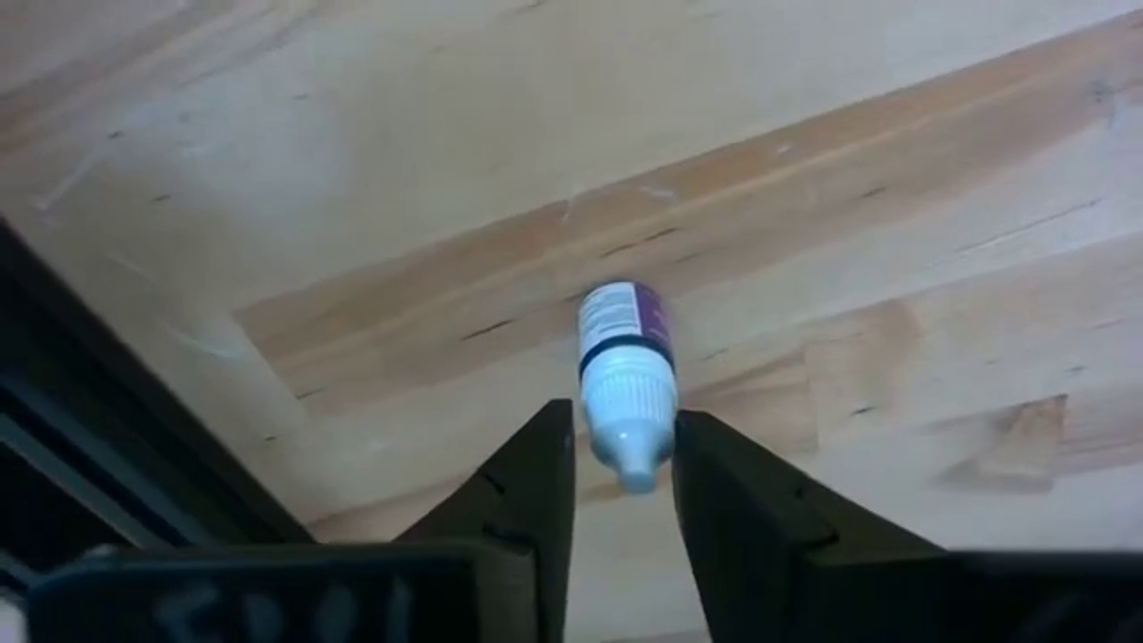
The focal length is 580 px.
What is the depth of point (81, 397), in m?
0.123
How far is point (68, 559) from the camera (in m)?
0.153
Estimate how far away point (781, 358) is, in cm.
13.7
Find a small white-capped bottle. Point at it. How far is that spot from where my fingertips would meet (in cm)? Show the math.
Where the fingertips would meet: at (630, 428), depth ≈ 11.0 cm
Small white-capped bottle: at (629, 392), depth ≈ 10.1 cm
Ahead = object depth - fingertip depth = 10.1 - 11.0 = -0.9 cm
Right of the fingertips ≈ -0.1 cm
Down from the fingertips ≈ -0.8 cm
Distance = √(ahead² + right² + down²) = √((-0.9)² + (-0.1)² + (-0.8)²) = 1.2 cm
